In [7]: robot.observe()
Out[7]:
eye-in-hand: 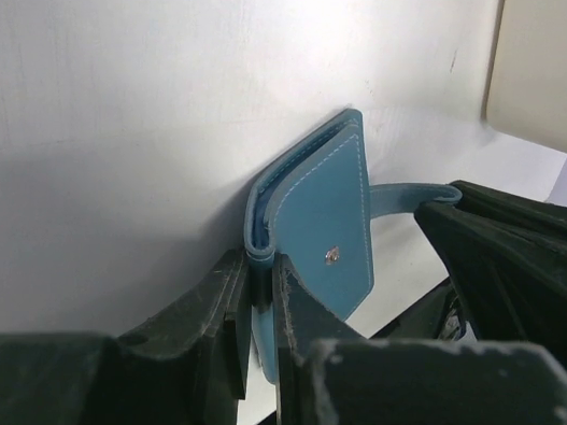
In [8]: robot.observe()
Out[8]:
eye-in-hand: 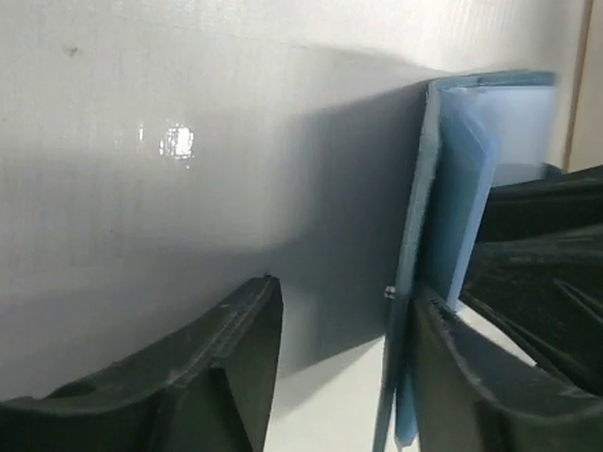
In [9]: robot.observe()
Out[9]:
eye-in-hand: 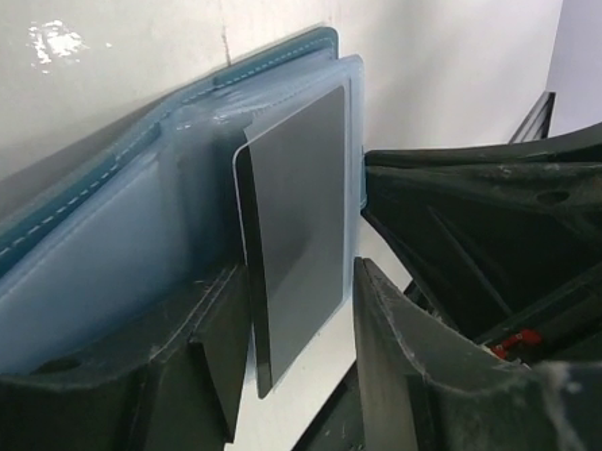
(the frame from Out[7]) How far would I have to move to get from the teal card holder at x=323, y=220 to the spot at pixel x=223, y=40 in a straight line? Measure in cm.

8.2 centimetres

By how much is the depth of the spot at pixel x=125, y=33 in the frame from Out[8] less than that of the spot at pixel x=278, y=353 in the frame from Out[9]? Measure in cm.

7.2 centimetres

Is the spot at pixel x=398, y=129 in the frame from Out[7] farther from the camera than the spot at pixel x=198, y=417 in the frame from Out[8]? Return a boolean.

true

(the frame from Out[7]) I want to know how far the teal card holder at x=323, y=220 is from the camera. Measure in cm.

16.9 centimetres

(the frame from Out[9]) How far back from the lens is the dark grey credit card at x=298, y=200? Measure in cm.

15.3 centimetres

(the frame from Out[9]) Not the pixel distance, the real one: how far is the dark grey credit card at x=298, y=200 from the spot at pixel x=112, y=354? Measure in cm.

8.3 centimetres

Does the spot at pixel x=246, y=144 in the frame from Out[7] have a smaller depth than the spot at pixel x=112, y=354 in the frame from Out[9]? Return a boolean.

false

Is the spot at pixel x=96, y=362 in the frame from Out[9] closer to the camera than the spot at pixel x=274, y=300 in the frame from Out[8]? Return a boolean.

true

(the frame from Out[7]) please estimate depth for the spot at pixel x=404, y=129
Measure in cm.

21.1 centimetres

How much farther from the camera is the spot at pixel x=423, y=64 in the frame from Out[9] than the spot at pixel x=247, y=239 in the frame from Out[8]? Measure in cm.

10.9 centimetres

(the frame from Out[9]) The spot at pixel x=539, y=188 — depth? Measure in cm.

16.9 centimetres

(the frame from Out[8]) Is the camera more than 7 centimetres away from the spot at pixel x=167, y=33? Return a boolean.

true

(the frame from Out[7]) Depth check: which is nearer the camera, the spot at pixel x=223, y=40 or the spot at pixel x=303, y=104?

the spot at pixel x=223, y=40

